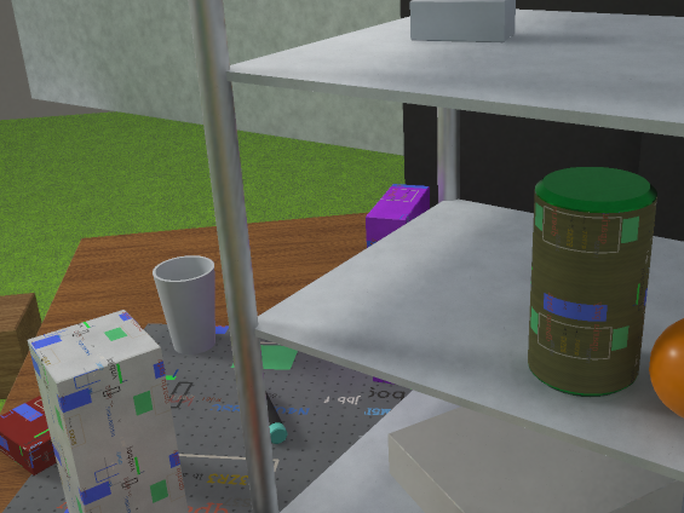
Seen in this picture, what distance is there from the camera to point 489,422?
0.686 metres

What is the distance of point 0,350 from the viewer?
6.943 ft

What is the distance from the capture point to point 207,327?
904mm

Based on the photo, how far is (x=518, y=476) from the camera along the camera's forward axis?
62.3cm

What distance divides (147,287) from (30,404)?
0.303m

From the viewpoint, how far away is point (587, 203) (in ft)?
1.401

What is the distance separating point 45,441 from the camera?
73.6 centimetres

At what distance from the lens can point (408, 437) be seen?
0.675 m

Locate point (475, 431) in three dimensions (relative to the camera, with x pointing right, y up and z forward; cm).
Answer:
(11.0, -14.4, 67.7)

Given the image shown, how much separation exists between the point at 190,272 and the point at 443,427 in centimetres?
37.2

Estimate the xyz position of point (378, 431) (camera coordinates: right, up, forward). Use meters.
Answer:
(0.033, -0.160, 0.753)

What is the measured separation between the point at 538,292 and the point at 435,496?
0.231m

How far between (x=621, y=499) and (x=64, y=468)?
1.313 ft

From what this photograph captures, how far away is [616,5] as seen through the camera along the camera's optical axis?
0.740m

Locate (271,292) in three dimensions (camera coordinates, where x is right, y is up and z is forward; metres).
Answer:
(-0.088, -0.045, 1.040)

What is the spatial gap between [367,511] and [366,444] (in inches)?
3.36

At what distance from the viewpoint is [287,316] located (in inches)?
23.13
